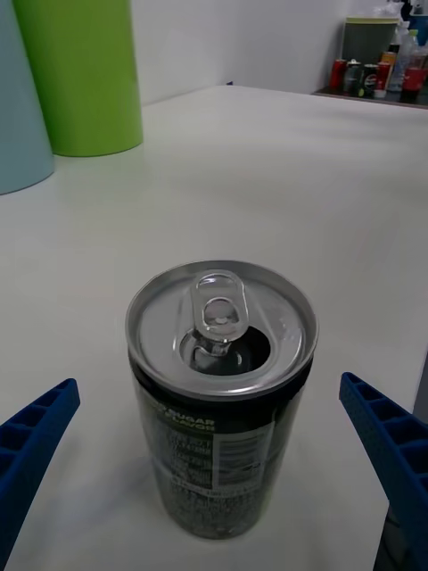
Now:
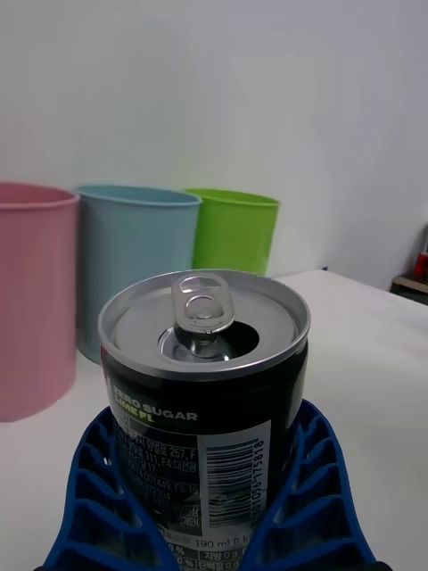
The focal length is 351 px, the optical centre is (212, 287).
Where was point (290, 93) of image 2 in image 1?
out of view
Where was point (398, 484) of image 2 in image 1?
[285, 228]
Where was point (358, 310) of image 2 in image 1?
[262, 110]
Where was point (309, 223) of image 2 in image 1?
[198, 19]
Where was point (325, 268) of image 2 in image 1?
[230, 83]
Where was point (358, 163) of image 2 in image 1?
out of view
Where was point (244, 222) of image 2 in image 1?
out of view
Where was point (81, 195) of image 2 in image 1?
out of view
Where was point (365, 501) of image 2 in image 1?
[250, 246]
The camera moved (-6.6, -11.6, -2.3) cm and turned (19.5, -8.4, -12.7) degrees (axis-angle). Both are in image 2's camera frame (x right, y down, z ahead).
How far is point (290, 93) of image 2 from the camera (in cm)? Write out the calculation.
In image 1: out of view, so can't triangulate
Estimated depth ≈ 70.8 cm
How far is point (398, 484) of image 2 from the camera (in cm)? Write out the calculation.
In image 1: (285, 228)
Lens distortion: small
With the camera's turn undone = (285, 228) rotated by (-19.5, 8.4, 12.7) degrees = (340, 373)
Disparity in y = 373 − 484 = -111 px
Pixels from centre = 373 − 287 = 86 px
Depth = (focal length × move down − pixels from centre × move ahead) / disparity = (351 × (-11.6) − 86 × (-2.3)) / (-111) = (-4071.6 − (-197.8)) / (-111) = -3873.8 / (-111) = 34.9 cm
